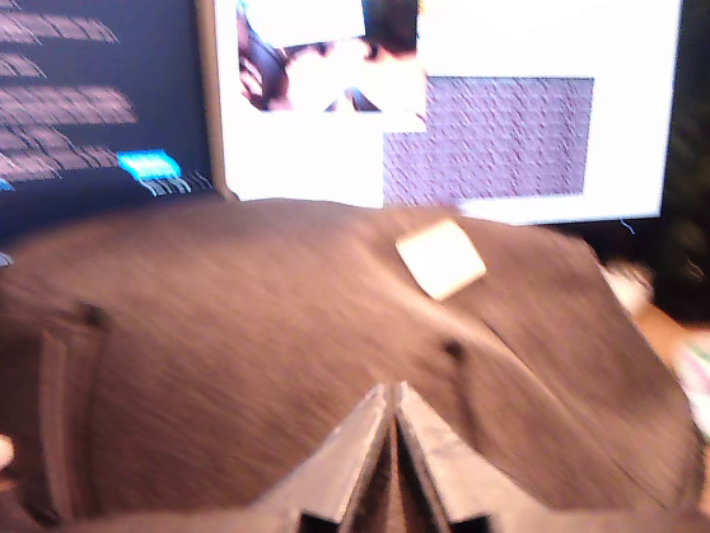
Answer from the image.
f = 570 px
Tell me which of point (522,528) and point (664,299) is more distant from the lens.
point (664,299)
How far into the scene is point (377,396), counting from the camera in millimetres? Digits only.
122
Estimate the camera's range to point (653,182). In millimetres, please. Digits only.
729
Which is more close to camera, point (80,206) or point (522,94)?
point (80,206)
